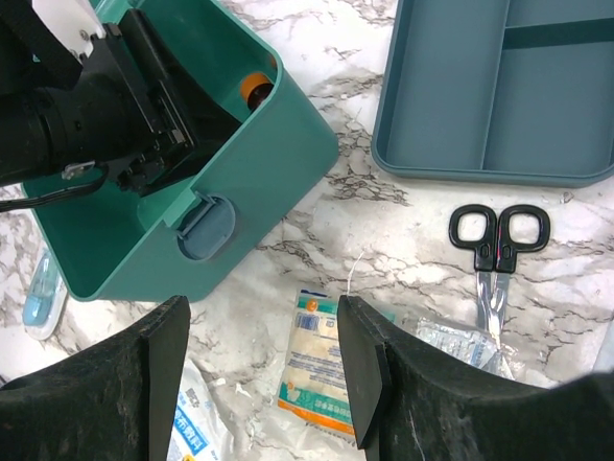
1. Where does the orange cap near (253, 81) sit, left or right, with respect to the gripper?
Left.
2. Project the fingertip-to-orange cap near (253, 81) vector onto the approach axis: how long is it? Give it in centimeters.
Roughly 25.9 cm.
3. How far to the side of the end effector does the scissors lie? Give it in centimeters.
Right by 15.6 cm.
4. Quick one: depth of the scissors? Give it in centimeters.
Roughly 28.0 cm.
